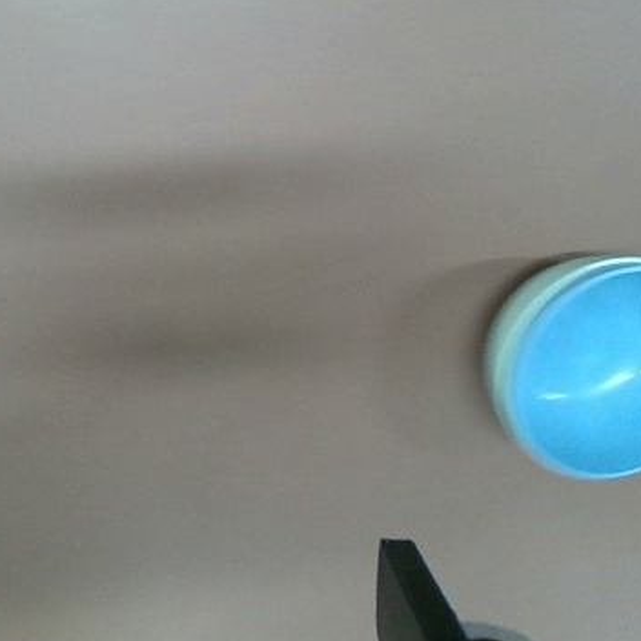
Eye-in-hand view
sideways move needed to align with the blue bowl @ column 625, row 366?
0.274 m to the right
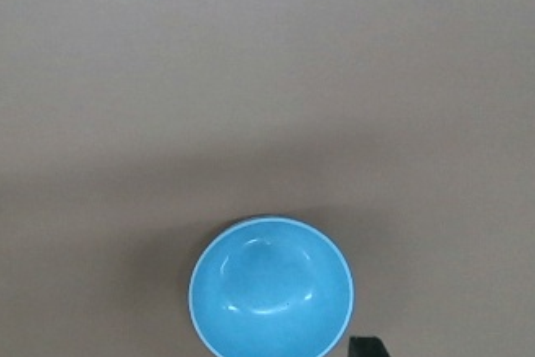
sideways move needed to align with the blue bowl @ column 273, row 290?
0.071 m to the right
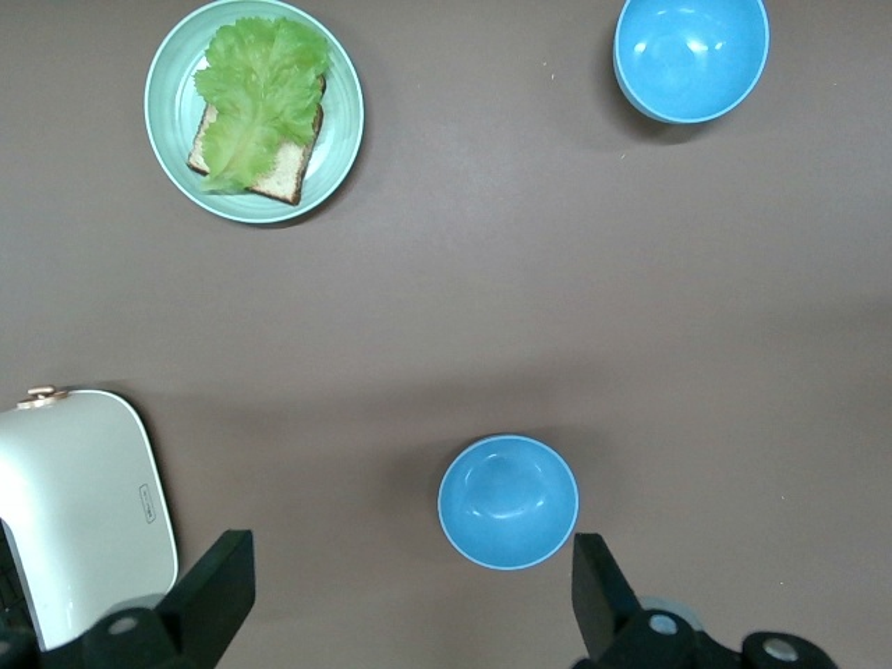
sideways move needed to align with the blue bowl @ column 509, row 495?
0.071 m to the right
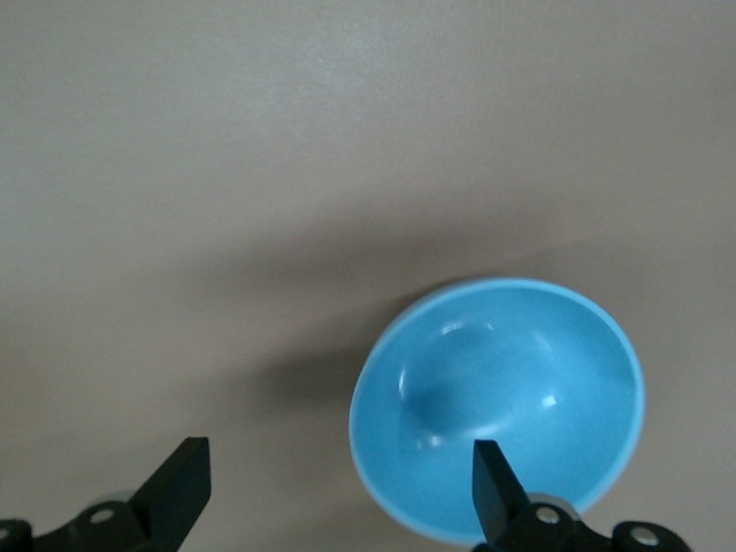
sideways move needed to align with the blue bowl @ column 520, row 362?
0.093 m to the right
